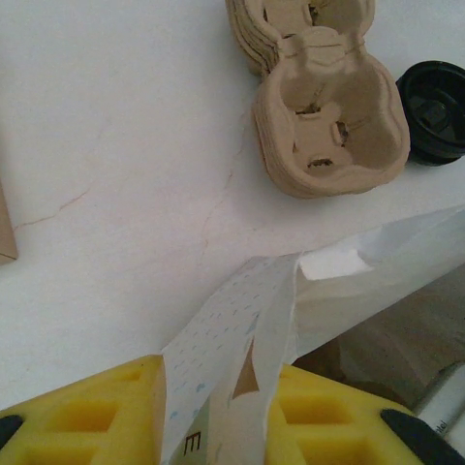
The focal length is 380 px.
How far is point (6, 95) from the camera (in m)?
0.318
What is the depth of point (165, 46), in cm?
34.5
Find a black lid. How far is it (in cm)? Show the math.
Position in the image: (450, 110)
Endpoints: (440, 61), (458, 158)
Size in the image = sqrt((458 - 440)**2 + (158 - 61)**2) = 99 px
True size ~ 8.9 cm
Depth = focal length * true size / size in the image = 380 * 8.9 / 99 = 34.2 cm
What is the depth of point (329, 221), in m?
0.339
